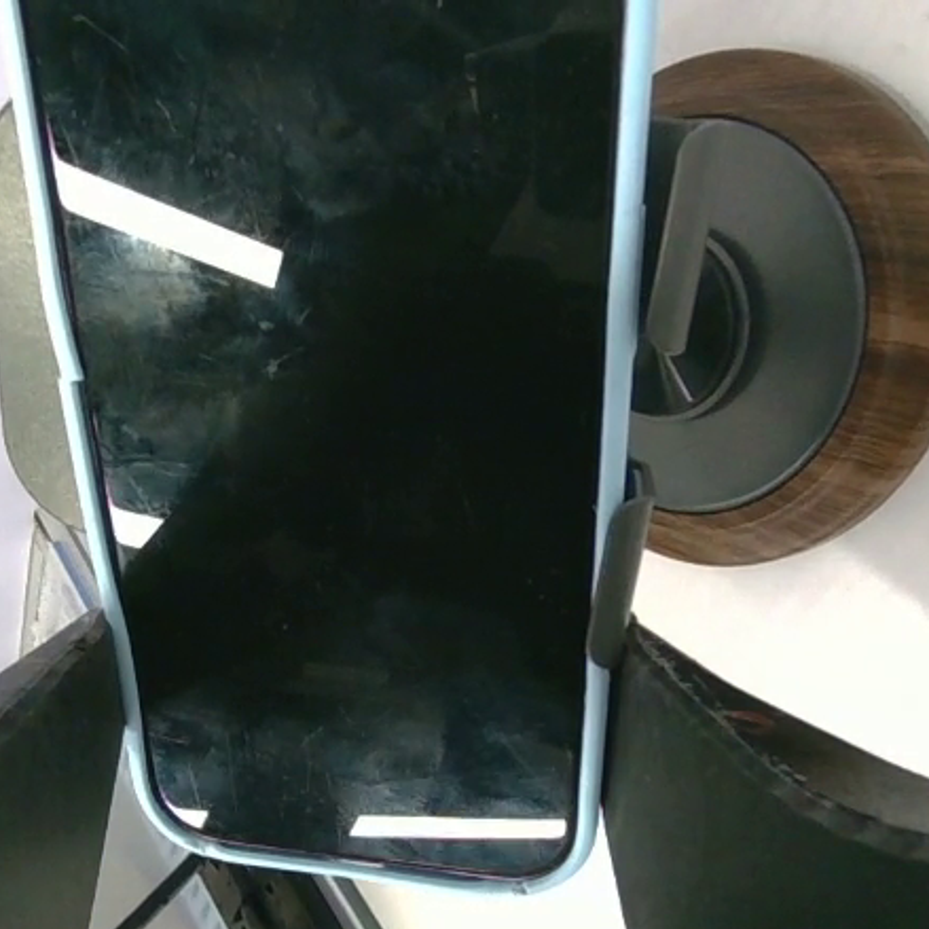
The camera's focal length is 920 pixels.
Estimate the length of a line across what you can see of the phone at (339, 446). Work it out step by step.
Real size ≈ 6.9 cm
Edges: (70, 446), (625, 446)
Size in pixels = 625 - 70 = 555 px
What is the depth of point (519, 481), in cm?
11.1
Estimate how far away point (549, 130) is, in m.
0.097
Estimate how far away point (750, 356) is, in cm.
16.5
